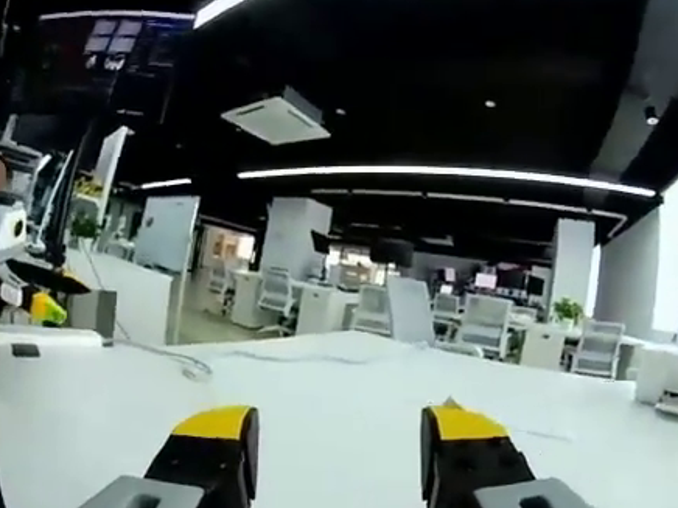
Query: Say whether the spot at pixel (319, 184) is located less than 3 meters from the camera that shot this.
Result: no
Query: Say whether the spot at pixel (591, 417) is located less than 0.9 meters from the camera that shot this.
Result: yes
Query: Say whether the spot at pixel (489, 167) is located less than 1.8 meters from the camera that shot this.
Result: no
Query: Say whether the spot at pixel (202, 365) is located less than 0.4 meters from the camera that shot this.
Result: no
